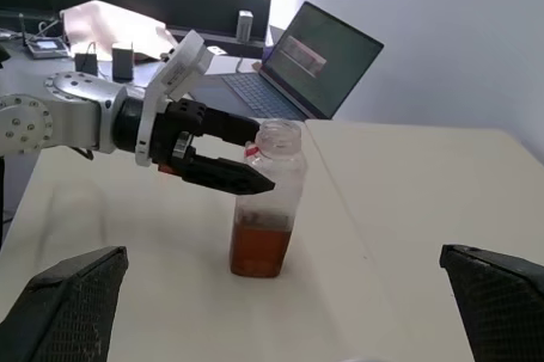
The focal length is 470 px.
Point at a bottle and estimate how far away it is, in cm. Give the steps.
Position in the image: (263, 216)
Edge pixels: (255, 276), (282, 121)
Apparent size = √((282 − 255)² + (276 − 121)²) = 157 px
Real size ≈ 14.4 cm
Depth = focal length × real size ÷ apparent size = 470 × 14.4 ÷ 157 = 43.1 cm
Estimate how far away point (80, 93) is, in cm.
37.0
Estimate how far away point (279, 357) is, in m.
0.38
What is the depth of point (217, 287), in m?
0.43
